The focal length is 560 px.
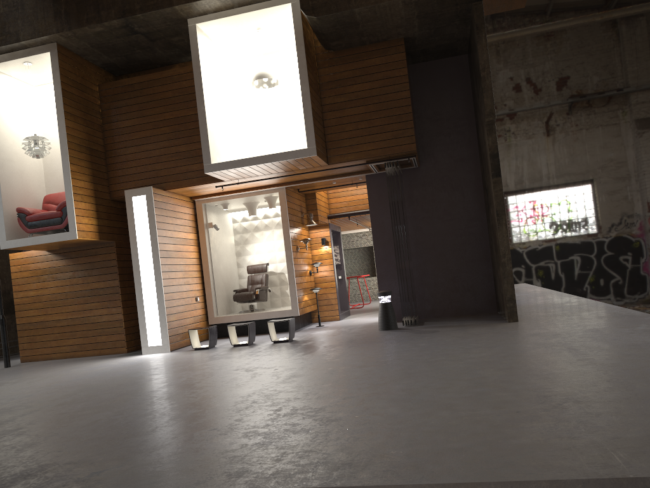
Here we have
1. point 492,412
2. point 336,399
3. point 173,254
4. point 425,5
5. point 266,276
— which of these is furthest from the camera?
point 266,276

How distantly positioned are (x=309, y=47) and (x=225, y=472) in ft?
27.0

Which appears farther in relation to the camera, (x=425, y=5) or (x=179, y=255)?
(x=179, y=255)

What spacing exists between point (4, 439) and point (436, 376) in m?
3.81

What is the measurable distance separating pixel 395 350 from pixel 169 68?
7886 mm

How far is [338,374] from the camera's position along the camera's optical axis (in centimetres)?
602

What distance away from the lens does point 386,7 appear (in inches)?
342

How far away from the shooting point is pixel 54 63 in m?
10.0

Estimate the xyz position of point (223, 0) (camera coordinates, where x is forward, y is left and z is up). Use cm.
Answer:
(922, 166, 445)

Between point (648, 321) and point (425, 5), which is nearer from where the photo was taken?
point (648, 321)

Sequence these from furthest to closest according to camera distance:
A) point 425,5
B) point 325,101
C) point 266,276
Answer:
point 266,276 > point 325,101 > point 425,5

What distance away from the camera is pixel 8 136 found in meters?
10.6

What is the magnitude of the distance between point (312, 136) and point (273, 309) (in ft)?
15.6

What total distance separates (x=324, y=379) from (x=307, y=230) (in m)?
7.75

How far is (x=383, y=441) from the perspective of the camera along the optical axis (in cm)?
348

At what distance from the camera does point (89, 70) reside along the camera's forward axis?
1091 cm

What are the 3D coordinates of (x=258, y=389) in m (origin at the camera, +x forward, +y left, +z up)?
(5.67, 0.67, -1.18)

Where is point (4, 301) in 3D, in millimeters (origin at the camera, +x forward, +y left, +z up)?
(13828, 7876, -722)

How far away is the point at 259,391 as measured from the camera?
5.59 metres

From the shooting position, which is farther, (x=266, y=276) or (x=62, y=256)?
(x=266, y=276)

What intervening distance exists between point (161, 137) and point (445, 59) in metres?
5.76

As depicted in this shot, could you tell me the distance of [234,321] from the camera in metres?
11.9

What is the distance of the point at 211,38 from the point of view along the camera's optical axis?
10.3 meters
